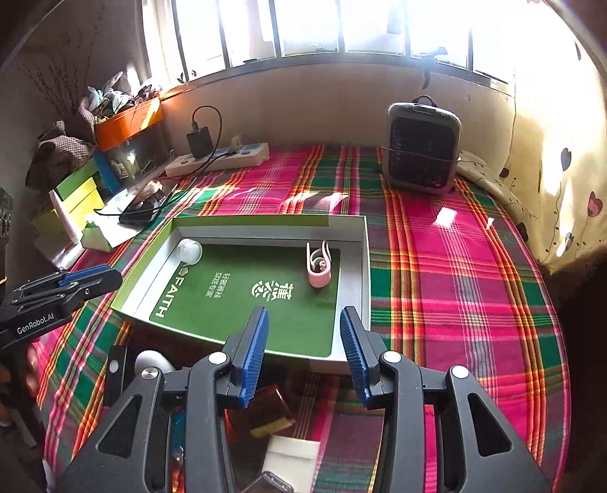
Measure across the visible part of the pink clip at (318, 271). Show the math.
Actual size ≈ 3.9 cm
Opposite edges: (318, 248), (318, 288)
Size in the image = 288 - 248 = 40 px
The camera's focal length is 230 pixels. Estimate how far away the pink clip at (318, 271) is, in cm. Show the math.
Depth = focal length × actual size / size in the image = 230 × 3.9 / 40 = 22.4 cm
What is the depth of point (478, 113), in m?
0.323
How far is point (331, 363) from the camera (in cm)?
13.9
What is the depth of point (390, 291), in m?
0.207
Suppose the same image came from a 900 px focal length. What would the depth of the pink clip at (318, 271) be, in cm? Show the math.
Depth = focal length × actual size / size in the image = 900 × 3.9 / 40 = 87.8 cm
